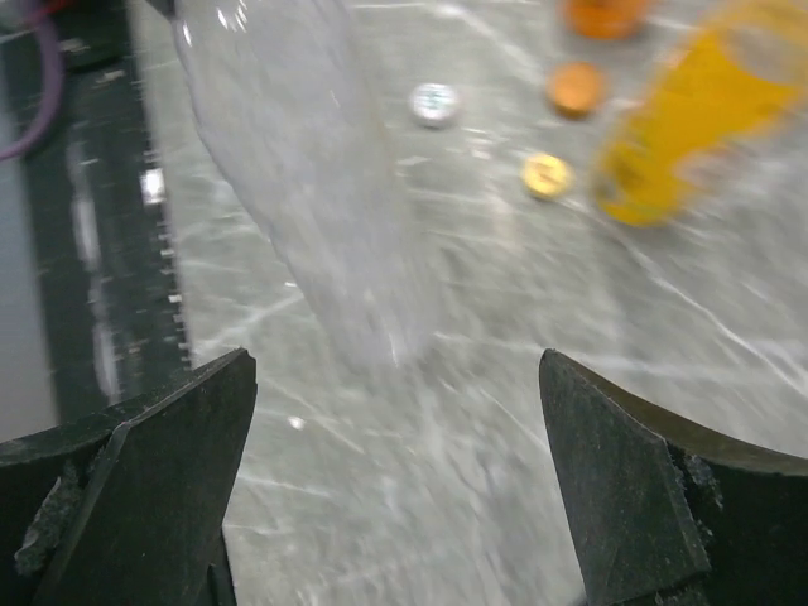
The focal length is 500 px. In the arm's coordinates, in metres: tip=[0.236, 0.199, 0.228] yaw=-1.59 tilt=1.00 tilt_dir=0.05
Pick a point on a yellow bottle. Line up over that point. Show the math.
Yellow bottle: at (736, 78)
Where the gripper would land: (439, 361)
Gap right in the picture: about 0.129 m
Gap up in the picture: about 0.111 m
Picture right, in the arm's axes = (cos(yaw), sin(yaw)) = (cos(-1.59), sin(-1.59)) = (-0.019, -1.000)
Picture up, in the arm's axes = (-sin(yaw), cos(yaw)) = (1.000, -0.019)
Move = gap right * picture right + gap up * picture up = 0.129 * (-0.019, -1.000) + 0.111 * (1.000, -0.019) = (0.109, -0.131) m
New position = tip + move = (0.236, 0.199) + (0.109, -0.131) = (0.345, 0.068) m
Length of the move = sqrt(0.109^2 + (-0.131)^2) = 0.170 m
Lined up before the move (within 0.02 m)? 0.170 >= 0.02, so no
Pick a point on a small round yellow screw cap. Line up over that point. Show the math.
Small round yellow screw cap: at (546, 173)
Where the gripper would land: (439, 361)
Gap right in the picture: about 0.078 m
Gap up in the picture: about 0.135 m
Picture right, in the arm's axes = (cos(yaw), sin(yaw)) = (cos(-1.59), sin(-1.59)) = (-0.019, -1.000)
Picture up, in the arm's axes = (-sin(yaw), cos(yaw)) = (1.000, -0.019)
Move = gap right * picture right + gap up * picture up = 0.078 * (-0.019, -1.000) + 0.135 * (1.000, -0.019) = (0.134, -0.081) m
New position = tip + move = (0.236, 0.199) + (0.134, -0.081) = (0.370, 0.118) m
Length of the move = sqrt(0.134^2 + (-0.081)^2) = 0.157 m
Lined up before the move (within 0.02 m)? 0.157 >= 0.02, so no
